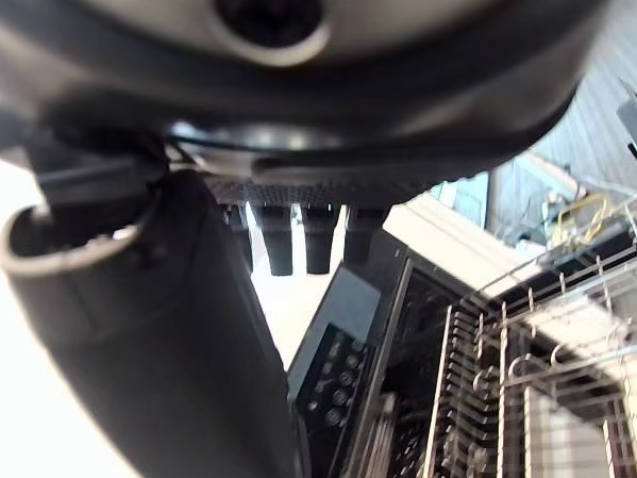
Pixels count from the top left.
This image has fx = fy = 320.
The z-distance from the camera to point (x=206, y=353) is 0.059 metres.
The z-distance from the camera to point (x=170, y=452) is 0.062 metres.
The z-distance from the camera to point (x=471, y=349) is 0.488 metres.
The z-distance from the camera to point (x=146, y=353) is 0.053 metres.
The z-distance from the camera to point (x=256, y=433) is 0.071 metres.
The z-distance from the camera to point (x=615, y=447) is 0.462 metres.
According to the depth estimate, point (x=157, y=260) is 0.052 metres from the camera.
